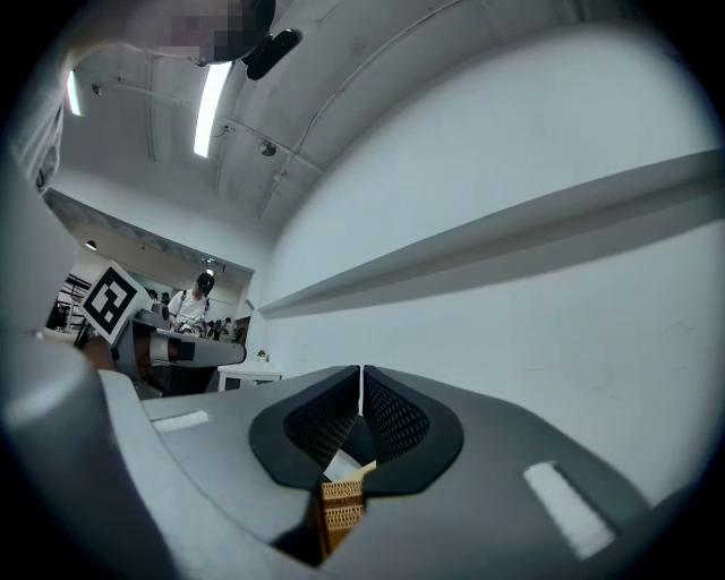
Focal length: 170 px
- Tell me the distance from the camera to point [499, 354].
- 41.4 cm
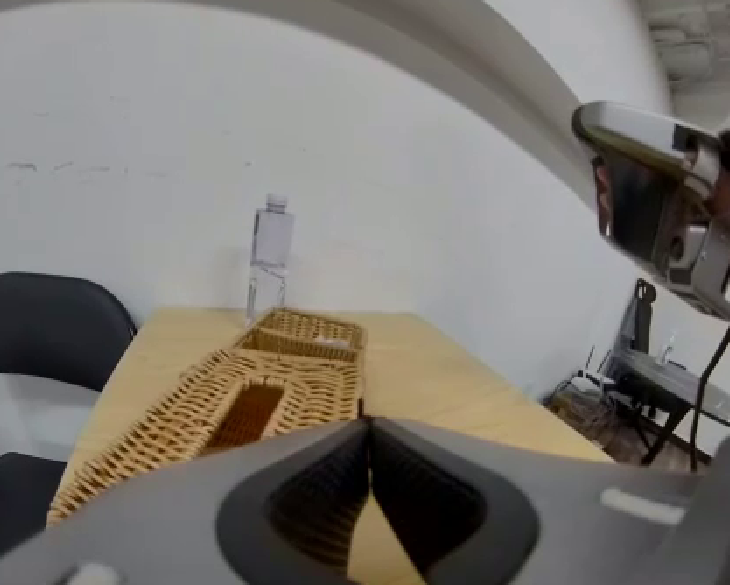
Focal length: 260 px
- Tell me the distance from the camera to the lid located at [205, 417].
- 15.3 cm
